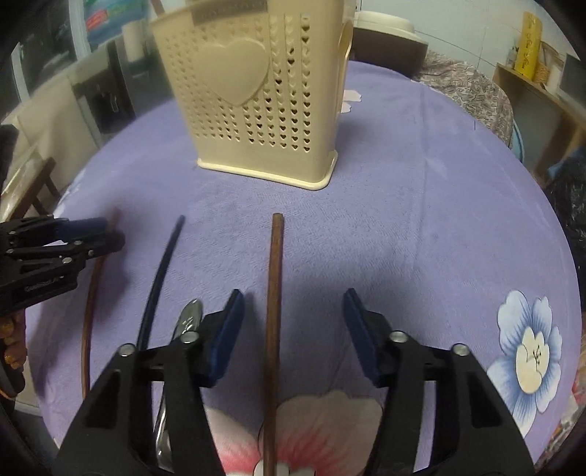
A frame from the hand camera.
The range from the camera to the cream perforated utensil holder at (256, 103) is 130 millimetres.
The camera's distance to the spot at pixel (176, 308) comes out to 127 millimetres.
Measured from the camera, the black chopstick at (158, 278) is 138 millimetres away.
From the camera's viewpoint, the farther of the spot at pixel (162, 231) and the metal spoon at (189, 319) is the spot at pixel (162, 231).
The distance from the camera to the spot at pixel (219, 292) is 133 millimetres.
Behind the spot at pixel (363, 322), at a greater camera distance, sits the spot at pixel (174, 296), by 43 millimetres.
